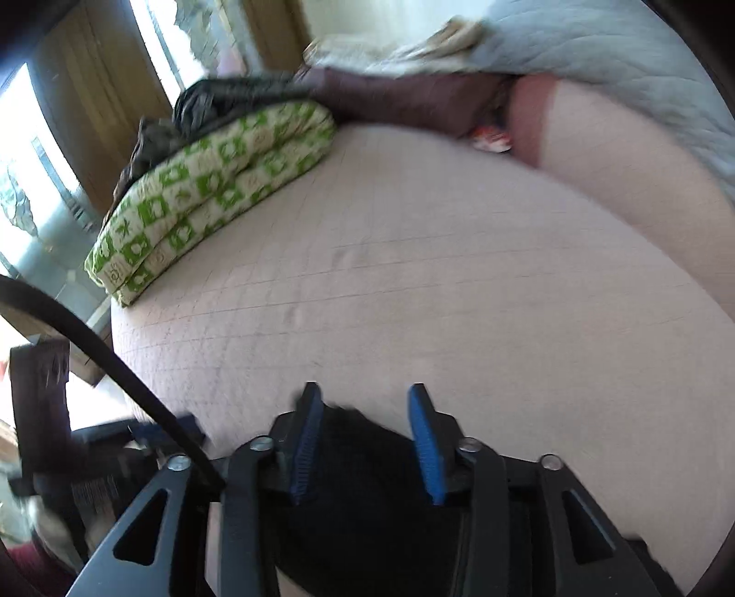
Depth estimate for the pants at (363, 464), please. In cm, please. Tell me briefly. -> About 17.2 cm from the camera.
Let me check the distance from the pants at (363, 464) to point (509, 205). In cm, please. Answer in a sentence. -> It's about 33.3 cm.
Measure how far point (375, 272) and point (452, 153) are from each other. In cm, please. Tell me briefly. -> Around 29.9 cm, point to point.
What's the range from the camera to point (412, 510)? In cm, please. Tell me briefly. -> 14.9 cm from the camera.
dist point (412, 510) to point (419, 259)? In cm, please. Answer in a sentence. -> The distance is about 22.1 cm.
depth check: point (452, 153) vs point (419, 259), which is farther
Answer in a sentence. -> Point (452, 153) is further.
